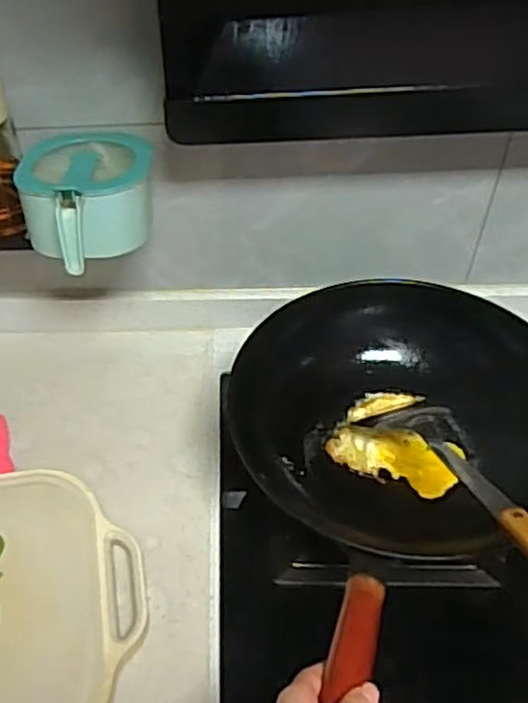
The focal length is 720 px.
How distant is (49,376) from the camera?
921mm

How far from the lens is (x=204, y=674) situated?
2.255 feet

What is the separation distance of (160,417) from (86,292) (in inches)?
7.75

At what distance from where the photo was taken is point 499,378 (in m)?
0.745

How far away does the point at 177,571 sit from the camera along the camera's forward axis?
75.1 centimetres

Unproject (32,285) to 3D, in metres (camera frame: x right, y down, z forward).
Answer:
(-0.303, -0.087, 0.909)

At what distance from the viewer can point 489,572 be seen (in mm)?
760

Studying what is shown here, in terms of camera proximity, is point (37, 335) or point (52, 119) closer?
point (52, 119)

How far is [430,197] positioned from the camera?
2.816 ft

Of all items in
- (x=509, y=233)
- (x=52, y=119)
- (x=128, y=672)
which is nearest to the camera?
(x=128, y=672)

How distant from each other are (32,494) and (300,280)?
42.0 centimetres

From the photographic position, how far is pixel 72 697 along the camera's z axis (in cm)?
64.2

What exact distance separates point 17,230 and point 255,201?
279 millimetres

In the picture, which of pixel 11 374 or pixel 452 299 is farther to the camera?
pixel 11 374

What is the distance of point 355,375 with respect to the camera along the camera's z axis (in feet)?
2.643

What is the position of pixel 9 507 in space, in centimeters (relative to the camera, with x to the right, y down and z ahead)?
(-28.1, 17.2, 76.6)

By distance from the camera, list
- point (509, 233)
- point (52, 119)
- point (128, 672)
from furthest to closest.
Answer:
point (509, 233)
point (52, 119)
point (128, 672)

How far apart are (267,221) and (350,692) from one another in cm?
53.9

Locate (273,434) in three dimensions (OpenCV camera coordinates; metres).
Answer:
(0.007, 0.085, 0.757)

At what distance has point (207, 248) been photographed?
89.7cm

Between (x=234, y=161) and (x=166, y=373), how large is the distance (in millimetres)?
284

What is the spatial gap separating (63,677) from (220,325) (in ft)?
1.614

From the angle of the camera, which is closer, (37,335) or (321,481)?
(321,481)
